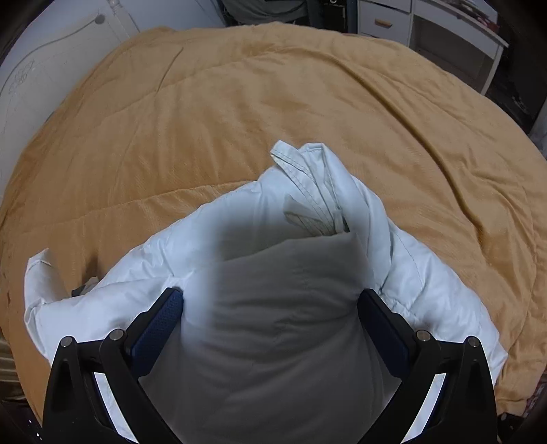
From the viewpoint of this shot, is point (120, 269) under 30 centimeters away? (Y/N) Y
I need to know if point (103, 266) is closer than 35 centimeters to the camera. (Y/N) Y
Range to point (386, 314)? Report lengths in centimetres. 8.0 centimeters
What's the depth to point (331, 343)? Report lengths in centimetres. 9.8 centimeters
How far off is point (386, 314) from point (409, 255)? Report lengths in centimetres. 6.1 centimeters
Point (333, 98) is less than 40 centimeters from camera, true? (Y/N) Y
the depth at point (449, 236)? Report lengths in centimetres. 14.7 centimeters
how far away is point (409, 255) from the camera in this shot
Report lengths in centimetres. 12.0 centimeters
